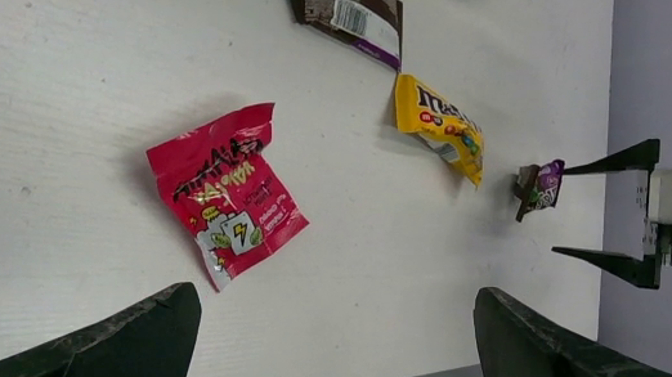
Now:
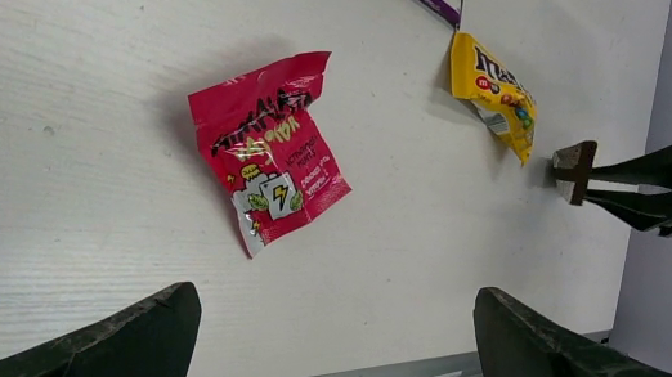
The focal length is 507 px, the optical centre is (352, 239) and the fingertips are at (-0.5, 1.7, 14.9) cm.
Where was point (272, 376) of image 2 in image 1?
out of view
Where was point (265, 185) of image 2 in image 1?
[226, 224]
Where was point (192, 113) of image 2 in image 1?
[151, 166]
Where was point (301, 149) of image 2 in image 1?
[257, 190]
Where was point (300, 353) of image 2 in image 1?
out of view
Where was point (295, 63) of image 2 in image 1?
[243, 115]
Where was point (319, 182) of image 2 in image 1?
[277, 218]
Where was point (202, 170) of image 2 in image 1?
[167, 215]
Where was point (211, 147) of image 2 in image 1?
[173, 194]
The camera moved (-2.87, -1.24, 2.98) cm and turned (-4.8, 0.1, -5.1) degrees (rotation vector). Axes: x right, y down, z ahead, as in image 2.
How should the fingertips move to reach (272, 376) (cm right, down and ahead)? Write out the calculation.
Match in image 1: out of view, so can't triangulate
Estimated depth ≈ 32.7 cm
Right of the camera = (x − centre x) × depth / focal length = (272 − 352) × 32.7 / 507 = -5.2 cm
Down from the camera = (y − centre y) × depth / focal length = (376 − 239) × 32.7 / 507 = 8.8 cm
Offset = (right, down, depth) − fingertips = (-5.2, 8.8, 32.7) − (-0.5, 1.7, 14.9) = (-4.7, 7.1, 17.8) cm
Between the fingers? no
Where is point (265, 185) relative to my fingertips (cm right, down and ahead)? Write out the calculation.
Match in image 1: (226, 224)
Lens distortion: small
With the camera's turn undone = (226, 224) rotated by (4.8, -0.1, 5.1) degrees = (228, 170)
Shift in x = 228 − 265 = -37 px
Pixels from centre = 228 − 352 = -124 px
Depth = (focal length × move right − pixels from centre × move ahead) / shift = (507 × (-2.87) − (-124) × 2.98) / (-37) = (-1455.09 − (-369.52)) / (-37) = -1085.57 / (-37) = 29.3 cm
Right of the camera = (x − centre x) × depth / focal length = (265 − 352) × 29.3 / 507 = -5.0 cm
Down from the camera = (y − centre y) × depth / focal length = (185 − 239) × 29.3 / 507 = -3.1 cm
Offset = (right, down, depth) − fingertips = (-5.0, -3.1, 29.3) − (-0.5, 1.7, 14.9) = (-4.5, -4.8, 14.4) cm
Between the fingers? no
